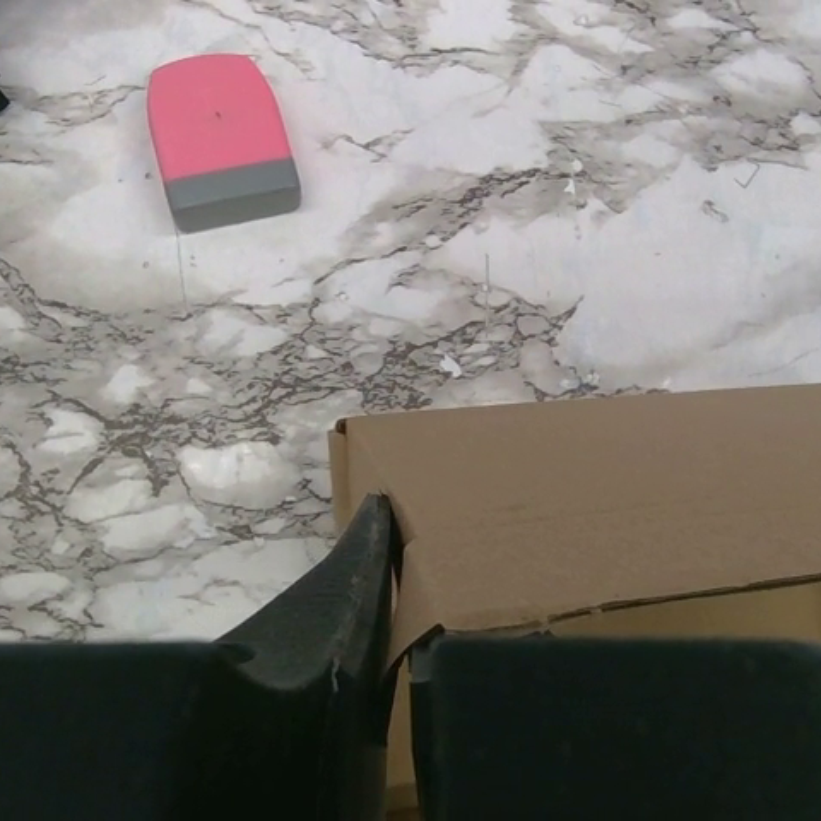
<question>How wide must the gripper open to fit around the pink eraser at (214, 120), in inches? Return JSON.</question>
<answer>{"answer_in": 1.6}</answer>
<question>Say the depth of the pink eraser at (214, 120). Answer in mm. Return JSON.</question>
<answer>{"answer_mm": 242}</answer>
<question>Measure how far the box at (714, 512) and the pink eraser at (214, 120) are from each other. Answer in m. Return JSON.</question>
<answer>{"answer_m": 0.198}</answer>
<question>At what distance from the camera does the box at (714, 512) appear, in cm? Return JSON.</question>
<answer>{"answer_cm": 14.9}</answer>
